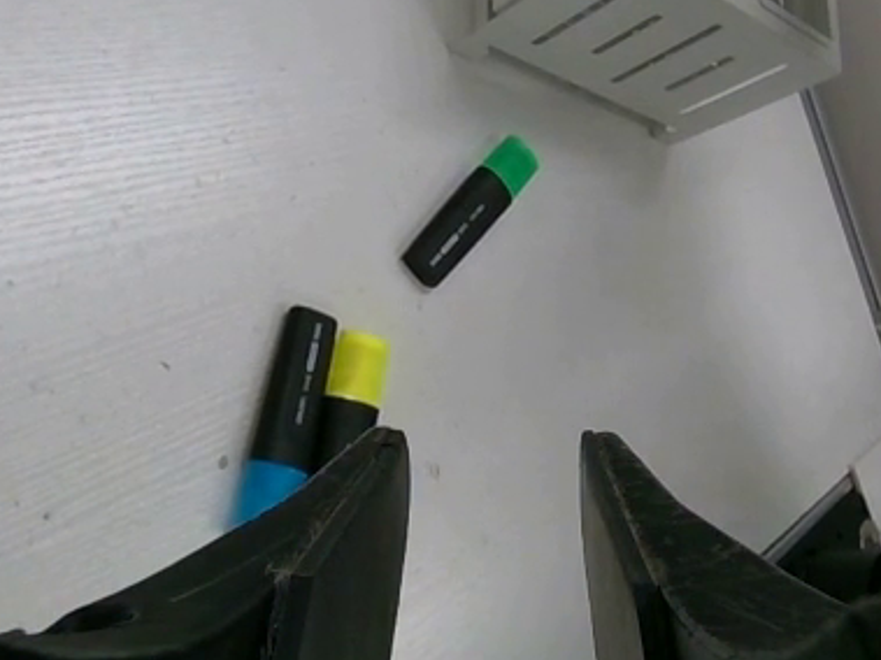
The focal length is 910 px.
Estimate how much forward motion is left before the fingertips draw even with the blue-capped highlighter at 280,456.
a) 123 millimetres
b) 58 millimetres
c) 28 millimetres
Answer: a
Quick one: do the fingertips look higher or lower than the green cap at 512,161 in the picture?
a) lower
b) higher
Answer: a
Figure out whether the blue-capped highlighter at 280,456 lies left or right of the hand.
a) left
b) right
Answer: a
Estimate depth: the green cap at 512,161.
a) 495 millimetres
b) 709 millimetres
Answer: a
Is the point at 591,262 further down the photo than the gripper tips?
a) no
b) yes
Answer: a
